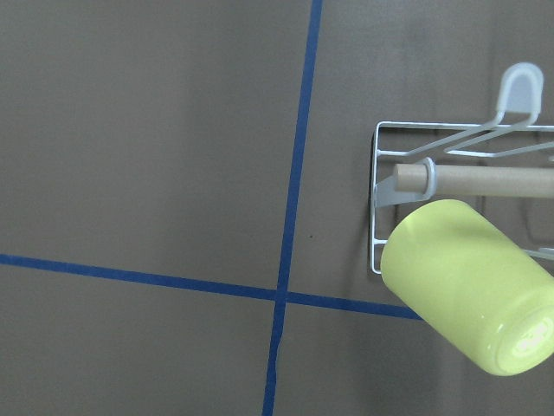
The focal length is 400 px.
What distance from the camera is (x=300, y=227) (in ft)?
1.195

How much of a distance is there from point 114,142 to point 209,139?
9.4cm

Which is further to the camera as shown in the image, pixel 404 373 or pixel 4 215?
pixel 4 215

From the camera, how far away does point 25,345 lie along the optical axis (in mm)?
386

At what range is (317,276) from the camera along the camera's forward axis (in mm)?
361

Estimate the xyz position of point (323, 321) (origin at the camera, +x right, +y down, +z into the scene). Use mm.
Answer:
(41, 103, 359)

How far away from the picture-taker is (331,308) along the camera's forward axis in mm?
359

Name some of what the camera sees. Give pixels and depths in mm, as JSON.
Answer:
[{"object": "rack", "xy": [486, 181], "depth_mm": 183}]

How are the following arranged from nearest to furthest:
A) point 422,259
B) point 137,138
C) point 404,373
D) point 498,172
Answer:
point 498,172 < point 422,259 < point 404,373 < point 137,138

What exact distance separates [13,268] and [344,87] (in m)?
0.362

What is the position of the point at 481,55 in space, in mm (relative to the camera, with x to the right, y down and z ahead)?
(180, -134, 354)

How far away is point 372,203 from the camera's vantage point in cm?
34.9

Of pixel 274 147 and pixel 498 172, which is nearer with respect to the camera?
pixel 498 172

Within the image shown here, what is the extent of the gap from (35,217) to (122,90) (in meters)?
0.151

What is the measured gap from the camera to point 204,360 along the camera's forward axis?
368 mm

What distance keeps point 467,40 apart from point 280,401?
1.192 feet

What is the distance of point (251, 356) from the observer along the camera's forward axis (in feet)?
1.194

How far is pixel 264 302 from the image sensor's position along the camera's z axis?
0.365 m
